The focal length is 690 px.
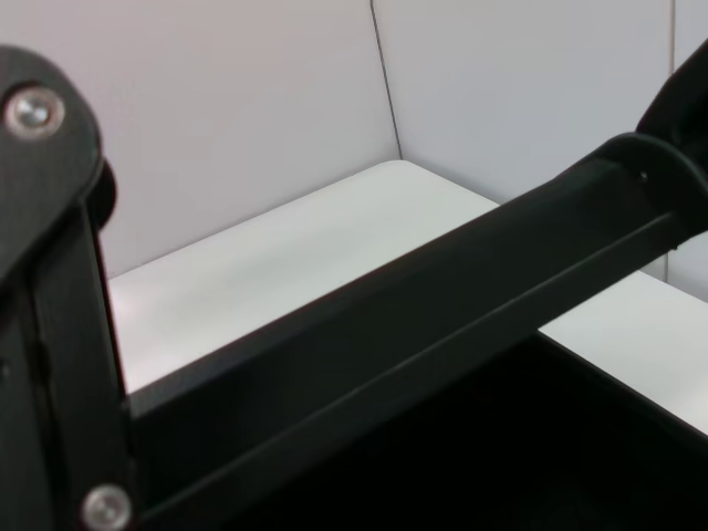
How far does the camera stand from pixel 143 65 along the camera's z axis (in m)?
0.742

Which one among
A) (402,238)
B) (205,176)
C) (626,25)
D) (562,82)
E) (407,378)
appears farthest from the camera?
(205,176)

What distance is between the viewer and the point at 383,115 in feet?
2.973

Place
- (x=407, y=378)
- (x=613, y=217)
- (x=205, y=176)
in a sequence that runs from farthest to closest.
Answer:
(x=205, y=176), (x=613, y=217), (x=407, y=378)

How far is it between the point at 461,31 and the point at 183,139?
0.338m

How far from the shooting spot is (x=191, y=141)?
2.646 feet

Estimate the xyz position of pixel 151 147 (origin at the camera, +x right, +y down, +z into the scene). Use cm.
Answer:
(-21.2, -12.8, 79.0)

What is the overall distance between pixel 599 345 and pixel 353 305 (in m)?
0.394

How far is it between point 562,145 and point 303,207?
0.353 m

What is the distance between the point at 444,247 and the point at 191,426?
0.213 ft

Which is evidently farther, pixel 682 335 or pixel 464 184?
pixel 464 184

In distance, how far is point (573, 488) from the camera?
380 millimetres

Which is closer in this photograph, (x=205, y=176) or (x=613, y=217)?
(x=613, y=217)

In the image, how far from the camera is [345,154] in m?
0.911

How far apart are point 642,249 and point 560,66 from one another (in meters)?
0.442

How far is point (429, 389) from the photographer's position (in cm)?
14.1

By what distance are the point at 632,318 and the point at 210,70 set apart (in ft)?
1.692

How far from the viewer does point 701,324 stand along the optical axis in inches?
18.98

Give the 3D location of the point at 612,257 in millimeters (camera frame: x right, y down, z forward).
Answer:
(63, -1, 157)

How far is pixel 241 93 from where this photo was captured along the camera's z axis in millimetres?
805

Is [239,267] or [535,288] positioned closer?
[535,288]

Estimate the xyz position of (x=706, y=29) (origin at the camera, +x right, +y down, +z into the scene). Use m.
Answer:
(0.225, -0.140, 0.420)

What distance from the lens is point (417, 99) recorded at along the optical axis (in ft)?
2.689
